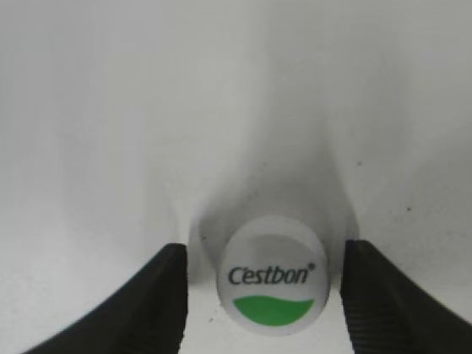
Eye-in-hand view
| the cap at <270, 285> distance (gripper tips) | 21 mm |
